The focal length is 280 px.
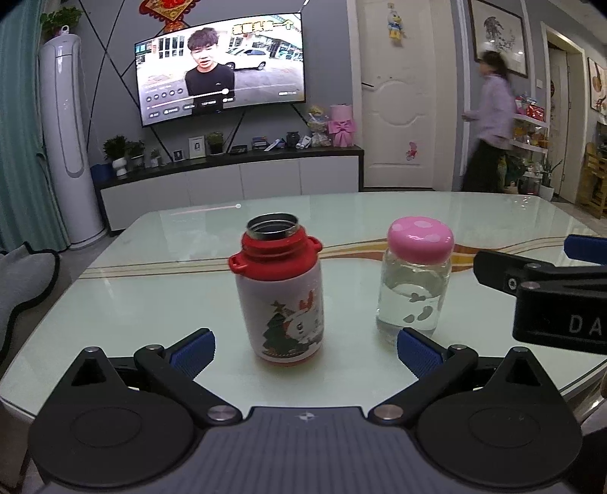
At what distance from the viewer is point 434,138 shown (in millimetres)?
2096

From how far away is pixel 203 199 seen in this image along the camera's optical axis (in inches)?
69.88

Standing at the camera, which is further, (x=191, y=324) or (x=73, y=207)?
(x=73, y=207)

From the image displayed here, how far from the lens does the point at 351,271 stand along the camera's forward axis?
416mm

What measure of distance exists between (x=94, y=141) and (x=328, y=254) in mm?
2468

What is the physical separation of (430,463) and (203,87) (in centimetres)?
218.0

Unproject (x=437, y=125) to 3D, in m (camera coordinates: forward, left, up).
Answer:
(2.011, -1.099, 1.104)

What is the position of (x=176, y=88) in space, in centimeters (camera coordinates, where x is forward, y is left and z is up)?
(163.9, 94.9, 123.1)

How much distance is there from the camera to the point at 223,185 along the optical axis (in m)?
1.74

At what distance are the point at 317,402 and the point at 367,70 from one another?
2276mm

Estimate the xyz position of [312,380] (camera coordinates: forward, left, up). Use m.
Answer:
(0.258, -0.005, -0.120)

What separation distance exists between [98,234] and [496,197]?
252.1cm

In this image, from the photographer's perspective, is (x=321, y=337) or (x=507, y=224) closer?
(x=321, y=337)

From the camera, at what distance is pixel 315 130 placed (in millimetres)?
1807

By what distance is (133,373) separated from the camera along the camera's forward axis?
0.254ft

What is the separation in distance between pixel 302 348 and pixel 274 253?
9.6 centimetres

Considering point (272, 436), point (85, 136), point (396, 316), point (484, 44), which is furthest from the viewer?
point (85, 136)

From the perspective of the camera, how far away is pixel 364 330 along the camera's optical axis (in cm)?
31.3

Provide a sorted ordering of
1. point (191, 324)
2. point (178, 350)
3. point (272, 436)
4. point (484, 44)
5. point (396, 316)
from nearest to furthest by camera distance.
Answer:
point (272, 436), point (178, 350), point (396, 316), point (191, 324), point (484, 44)

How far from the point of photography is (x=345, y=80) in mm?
1743

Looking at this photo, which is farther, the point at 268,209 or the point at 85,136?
the point at 85,136

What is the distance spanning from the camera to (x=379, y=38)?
5.548ft

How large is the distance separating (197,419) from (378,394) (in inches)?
8.82
